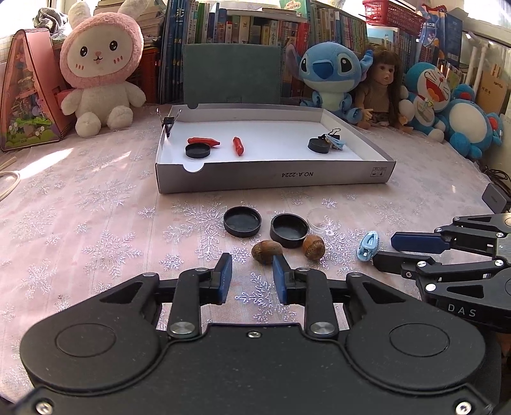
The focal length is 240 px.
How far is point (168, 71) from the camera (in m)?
0.466
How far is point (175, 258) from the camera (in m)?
0.173
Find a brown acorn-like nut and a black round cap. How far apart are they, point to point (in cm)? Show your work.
Brown acorn-like nut: at (263, 251), depth: about 17.7 cm
Black round cap: at (242, 221), depth: about 21.4 cm
Offset in the image plane: about 2.7 cm
Depth offset = 21.4 - 17.7 = 3.7 cm
Total distance = sqrt(offset in the image plane^2 + depth offset^2) = sqrt(2.7^2 + 3.7^2) = 4.6 cm
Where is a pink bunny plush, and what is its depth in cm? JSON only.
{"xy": [102, 51], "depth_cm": 28.1}
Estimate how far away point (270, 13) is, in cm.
44.8
